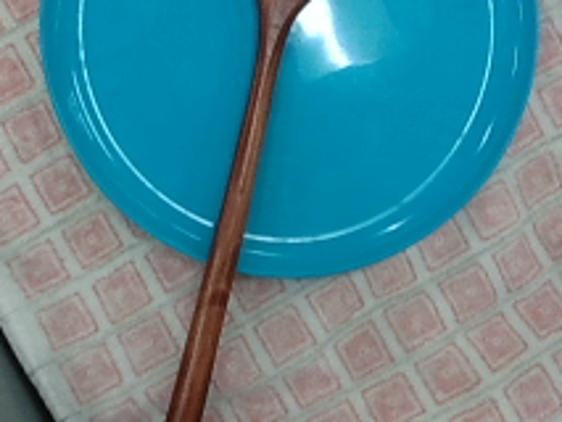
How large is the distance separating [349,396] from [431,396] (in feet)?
0.096

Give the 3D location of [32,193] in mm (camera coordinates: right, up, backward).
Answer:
(-90, 6, -290)

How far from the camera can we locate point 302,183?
11.55 inches

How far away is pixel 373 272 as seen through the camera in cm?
29.9

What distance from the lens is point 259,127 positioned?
0.925 ft

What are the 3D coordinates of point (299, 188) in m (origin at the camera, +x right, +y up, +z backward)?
(0.007, 0.008, -0.293)

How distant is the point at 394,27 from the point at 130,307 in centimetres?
14.1

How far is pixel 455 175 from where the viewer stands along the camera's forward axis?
0.295 meters

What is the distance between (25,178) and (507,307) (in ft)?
0.602

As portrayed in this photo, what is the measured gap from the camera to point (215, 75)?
0.952ft

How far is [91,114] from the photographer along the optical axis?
0.928 feet

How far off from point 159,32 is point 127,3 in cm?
1.5

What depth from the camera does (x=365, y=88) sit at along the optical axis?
11.62 inches

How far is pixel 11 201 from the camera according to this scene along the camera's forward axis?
0.945 feet

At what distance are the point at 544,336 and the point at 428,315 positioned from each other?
4.3 centimetres

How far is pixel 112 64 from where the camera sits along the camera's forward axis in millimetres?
286

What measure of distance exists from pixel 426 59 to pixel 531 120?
4.5 centimetres

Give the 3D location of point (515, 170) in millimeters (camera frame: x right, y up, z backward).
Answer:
(86, 15, -303)
